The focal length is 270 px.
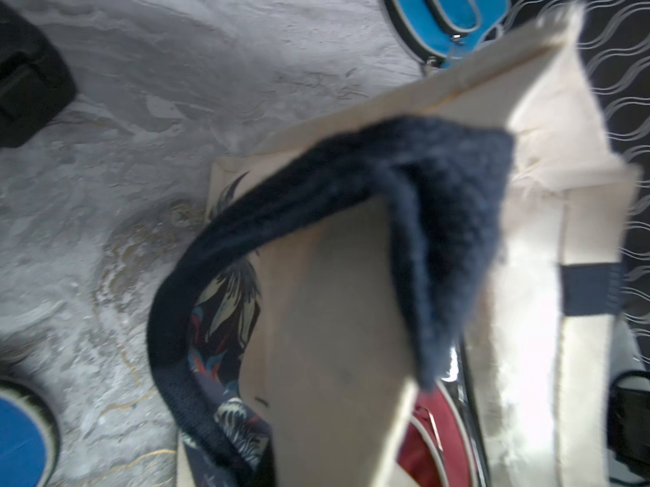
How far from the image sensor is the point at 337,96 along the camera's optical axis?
340mm

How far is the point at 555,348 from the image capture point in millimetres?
224

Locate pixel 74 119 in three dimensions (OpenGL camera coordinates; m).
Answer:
(-0.212, 0.098, -0.217)

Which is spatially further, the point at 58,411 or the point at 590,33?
the point at 590,33

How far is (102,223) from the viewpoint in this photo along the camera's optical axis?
21.9cm

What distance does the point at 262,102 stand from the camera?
0.294 metres

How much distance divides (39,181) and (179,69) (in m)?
0.153

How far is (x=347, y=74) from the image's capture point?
35.3 centimetres

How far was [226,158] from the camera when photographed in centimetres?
26.4

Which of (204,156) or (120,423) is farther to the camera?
(204,156)

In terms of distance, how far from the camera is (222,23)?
11.22 inches

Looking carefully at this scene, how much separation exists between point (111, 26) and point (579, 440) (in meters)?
0.503

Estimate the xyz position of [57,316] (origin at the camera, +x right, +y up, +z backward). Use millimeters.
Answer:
(-203, -52, -200)

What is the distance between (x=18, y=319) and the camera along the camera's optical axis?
0.190 metres

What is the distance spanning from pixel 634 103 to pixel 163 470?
806mm

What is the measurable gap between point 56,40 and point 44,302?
0.207m

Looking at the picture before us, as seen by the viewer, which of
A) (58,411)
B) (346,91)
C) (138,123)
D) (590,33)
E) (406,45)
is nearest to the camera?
(58,411)
